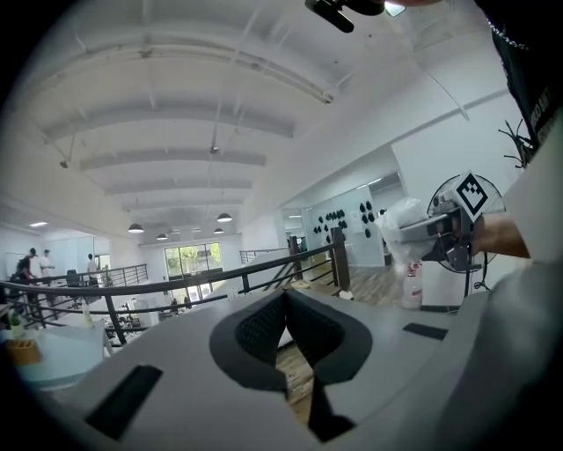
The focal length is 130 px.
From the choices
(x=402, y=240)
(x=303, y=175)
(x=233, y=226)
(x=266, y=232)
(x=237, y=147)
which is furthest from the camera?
(x=233, y=226)

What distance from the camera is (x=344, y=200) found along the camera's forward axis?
13.003 ft

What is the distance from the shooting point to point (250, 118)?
222.1 cm

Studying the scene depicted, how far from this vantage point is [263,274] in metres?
2.775

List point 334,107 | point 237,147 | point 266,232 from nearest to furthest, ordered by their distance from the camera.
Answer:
point 334,107, point 237,147, point 266,232

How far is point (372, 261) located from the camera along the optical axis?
3.324m

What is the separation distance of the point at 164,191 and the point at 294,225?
512.2 centimetres

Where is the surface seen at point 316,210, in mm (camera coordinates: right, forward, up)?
(1284, 5000, 521)

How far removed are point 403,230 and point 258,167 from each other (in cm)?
463.0

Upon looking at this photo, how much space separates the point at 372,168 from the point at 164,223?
812.4 centimetres

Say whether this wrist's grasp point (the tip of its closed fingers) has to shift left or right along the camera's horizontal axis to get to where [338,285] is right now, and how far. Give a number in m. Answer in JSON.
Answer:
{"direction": "right", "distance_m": 0.902}

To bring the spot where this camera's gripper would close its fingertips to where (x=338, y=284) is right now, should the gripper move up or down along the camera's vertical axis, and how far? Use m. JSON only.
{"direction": "down", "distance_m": 0.928}

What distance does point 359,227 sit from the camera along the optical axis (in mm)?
3629

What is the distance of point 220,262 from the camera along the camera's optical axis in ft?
21.016

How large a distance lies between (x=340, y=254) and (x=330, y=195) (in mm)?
2598

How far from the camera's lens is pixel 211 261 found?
246.23 inches

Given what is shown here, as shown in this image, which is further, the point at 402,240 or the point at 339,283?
the point at 339,283

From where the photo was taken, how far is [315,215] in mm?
5053

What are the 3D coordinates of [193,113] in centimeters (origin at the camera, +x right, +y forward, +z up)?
(-154.0, 165.3, 193.7)

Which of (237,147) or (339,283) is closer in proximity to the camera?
(339,283)

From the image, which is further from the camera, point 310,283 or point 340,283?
point 340,283

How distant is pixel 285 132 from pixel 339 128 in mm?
1318

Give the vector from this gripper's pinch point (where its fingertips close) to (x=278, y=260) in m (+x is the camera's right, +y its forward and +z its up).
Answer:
(-0.057, 1.387, -0.357)

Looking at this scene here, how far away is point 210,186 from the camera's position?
441.7 cm

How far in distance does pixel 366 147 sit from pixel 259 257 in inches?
111.66

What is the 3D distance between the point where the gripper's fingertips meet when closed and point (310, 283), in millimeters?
1340

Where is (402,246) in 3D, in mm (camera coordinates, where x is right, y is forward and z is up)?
(198, 175, -36)
